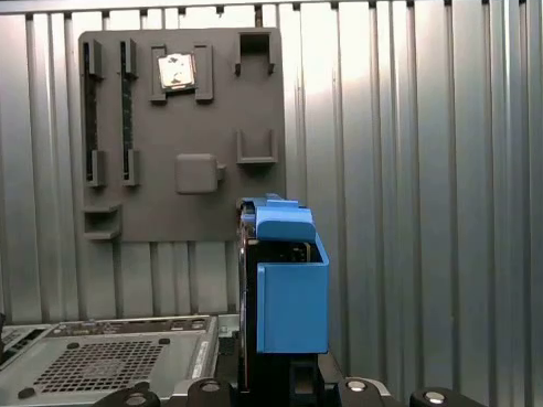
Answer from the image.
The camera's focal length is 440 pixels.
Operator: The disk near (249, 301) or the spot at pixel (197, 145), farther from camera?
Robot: the spot at pixel (197, 145)
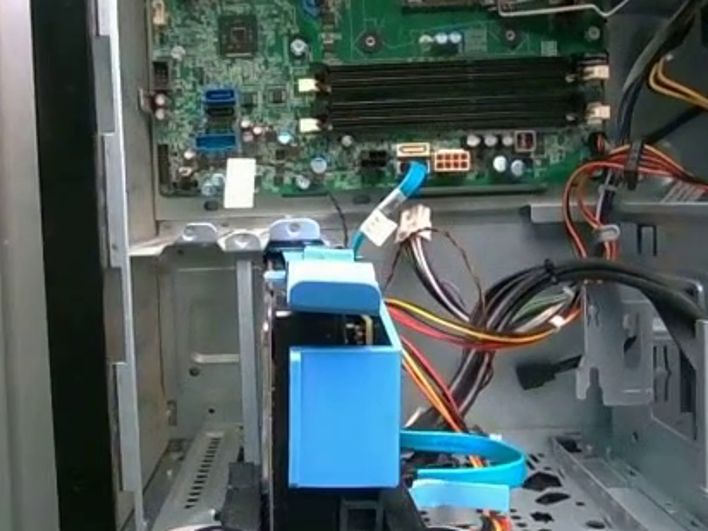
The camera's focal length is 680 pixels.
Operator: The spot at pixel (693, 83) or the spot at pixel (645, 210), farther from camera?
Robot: the spot at pixel (693, 83)
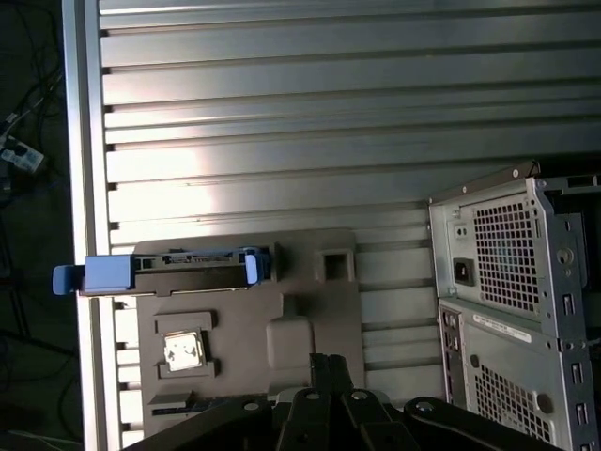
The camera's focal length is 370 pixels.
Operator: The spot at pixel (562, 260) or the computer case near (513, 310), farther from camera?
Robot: the computer case near (513, 310)
